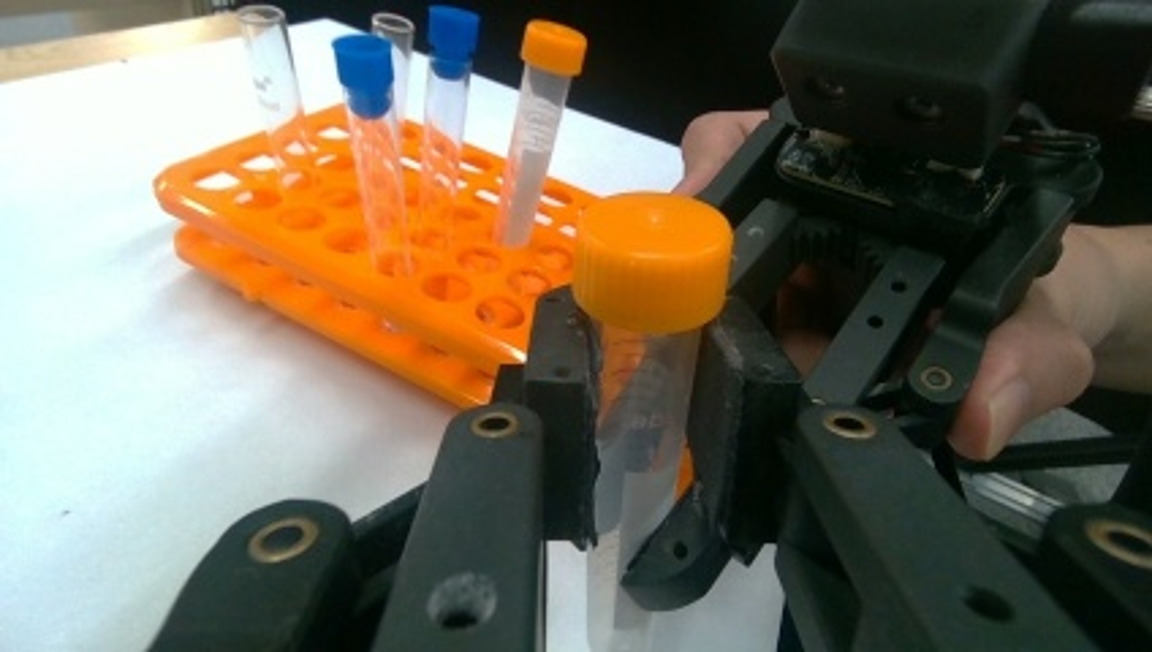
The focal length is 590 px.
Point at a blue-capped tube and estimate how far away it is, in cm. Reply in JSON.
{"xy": [362, 50], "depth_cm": 16.4}
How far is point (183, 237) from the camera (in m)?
0.248
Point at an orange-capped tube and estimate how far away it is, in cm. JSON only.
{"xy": [653, 237], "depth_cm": 8.0}
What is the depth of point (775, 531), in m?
0.083
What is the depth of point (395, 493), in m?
0.204
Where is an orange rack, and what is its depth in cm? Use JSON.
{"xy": [438, 321], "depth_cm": 20.3}
